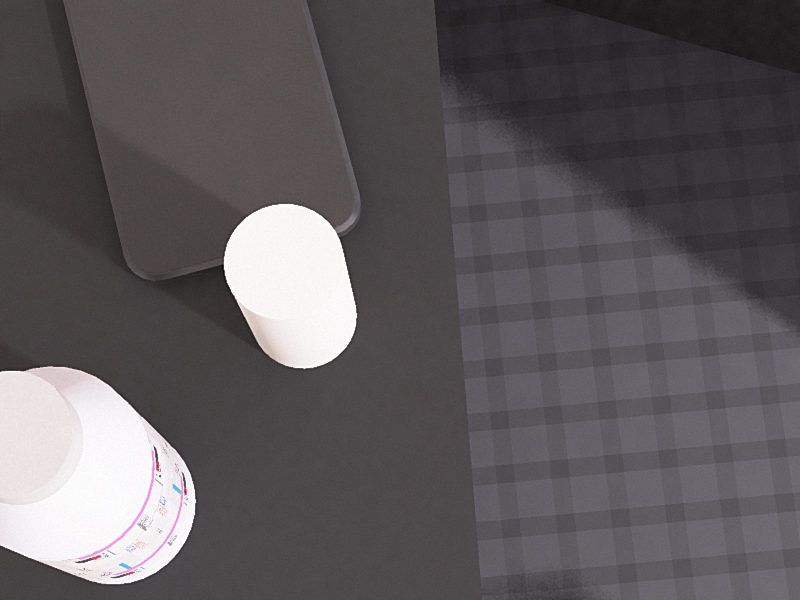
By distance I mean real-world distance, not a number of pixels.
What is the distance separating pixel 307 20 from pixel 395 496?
6.15 inches

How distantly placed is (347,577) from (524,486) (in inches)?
9.00

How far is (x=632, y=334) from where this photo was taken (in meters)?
0.759

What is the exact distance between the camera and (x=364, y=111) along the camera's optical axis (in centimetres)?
56.2

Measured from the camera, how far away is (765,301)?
2.497 feet

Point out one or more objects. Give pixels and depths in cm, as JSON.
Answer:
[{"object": "cylinder", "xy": [292, 284], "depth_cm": 48.0}]

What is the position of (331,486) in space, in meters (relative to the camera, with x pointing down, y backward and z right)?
(0.057, -0.534, -0.021)

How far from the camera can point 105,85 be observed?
55.8 cm

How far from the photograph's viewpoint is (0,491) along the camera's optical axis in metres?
0.401

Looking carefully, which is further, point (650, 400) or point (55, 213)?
point (650, 400)

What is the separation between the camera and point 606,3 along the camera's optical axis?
775 millimetres

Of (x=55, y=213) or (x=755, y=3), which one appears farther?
(x=755, y=3)

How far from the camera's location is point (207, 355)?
0.545 metres

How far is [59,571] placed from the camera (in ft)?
1.740

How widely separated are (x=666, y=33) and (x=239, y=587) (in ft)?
1.222

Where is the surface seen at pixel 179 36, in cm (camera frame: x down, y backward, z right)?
(-8.5, -56.2, -7.1)

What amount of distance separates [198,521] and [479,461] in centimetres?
23.6

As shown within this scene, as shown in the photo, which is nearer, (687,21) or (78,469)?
(78,469)
